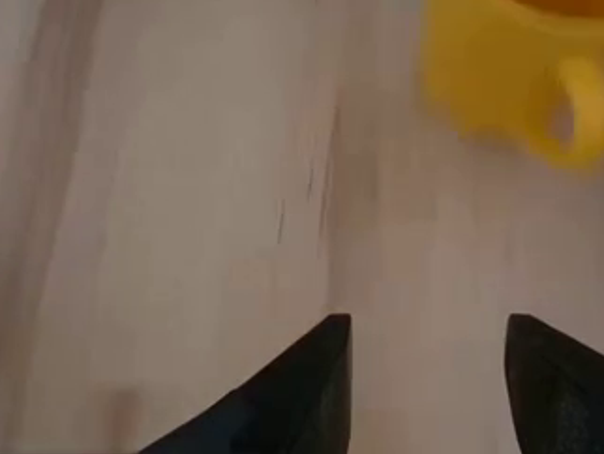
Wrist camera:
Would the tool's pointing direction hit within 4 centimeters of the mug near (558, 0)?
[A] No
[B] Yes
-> [A] No
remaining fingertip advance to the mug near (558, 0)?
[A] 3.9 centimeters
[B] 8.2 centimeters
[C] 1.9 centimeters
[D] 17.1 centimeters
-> [D] 17.1 centimeters
